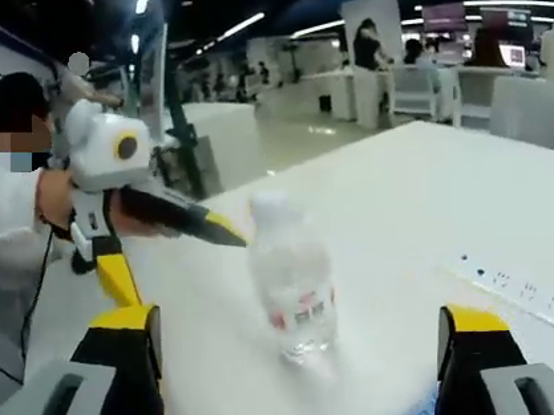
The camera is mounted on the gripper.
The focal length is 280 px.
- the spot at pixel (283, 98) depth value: 497 cm
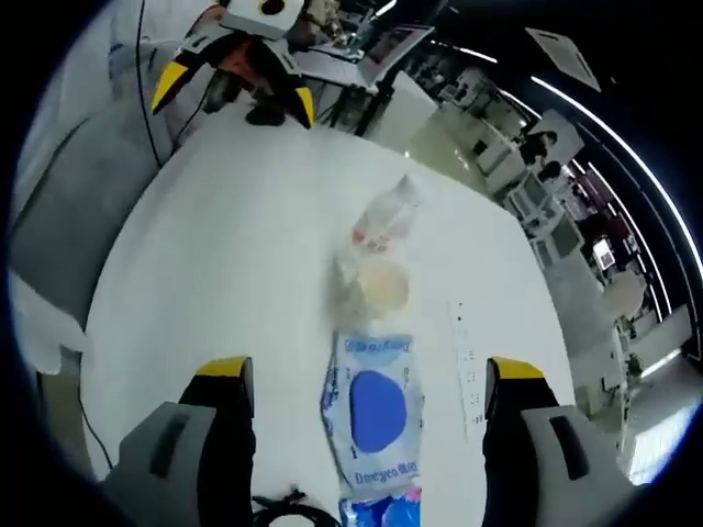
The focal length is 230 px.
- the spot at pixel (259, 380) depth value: 22 cm
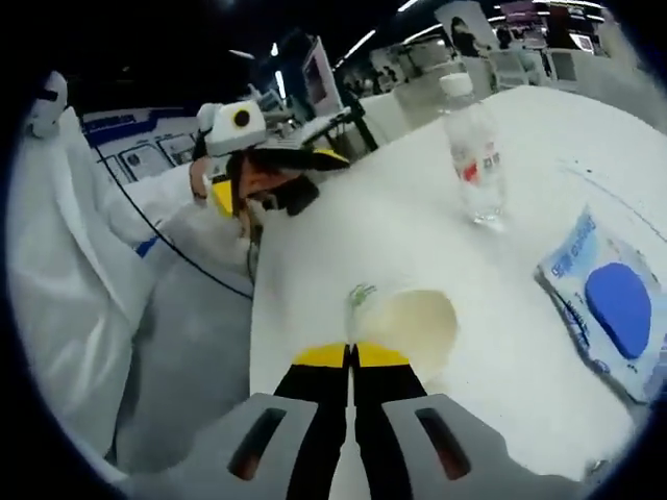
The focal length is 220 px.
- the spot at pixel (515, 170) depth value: 27 cm
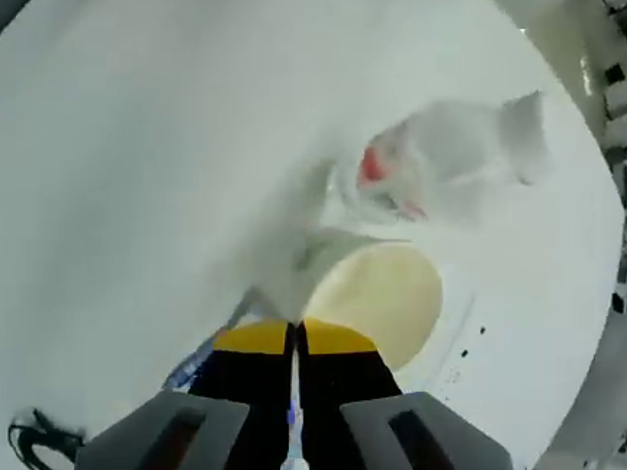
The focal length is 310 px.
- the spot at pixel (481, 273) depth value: 30 cm
